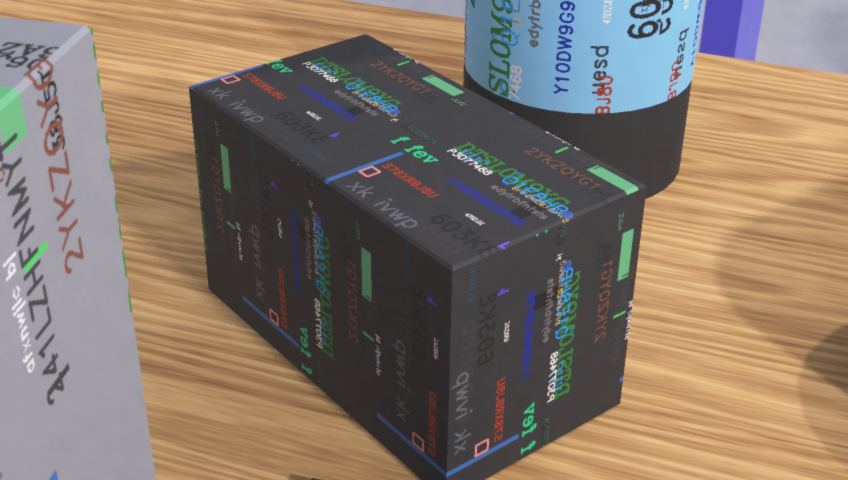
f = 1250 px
Of the point at [339, 43] and the box at [418, 252], nearest the camera position is the box at [418, 252].
The point at [835, 283] appears at a camera distance of 16.9 inches.
Of the point at [56, 110] and the point at [641, 354], nearest the camera position is the point at [56, 110].
The point at [452, 349] appears at a camera distance of 12.2 inches.
The Euclidean distance from the box at [418, 252] to the point at [452, 349] measures 1.0 inches.
Relative to the camera, the point at [487, 423] sits at a depth of 13.1 inches.
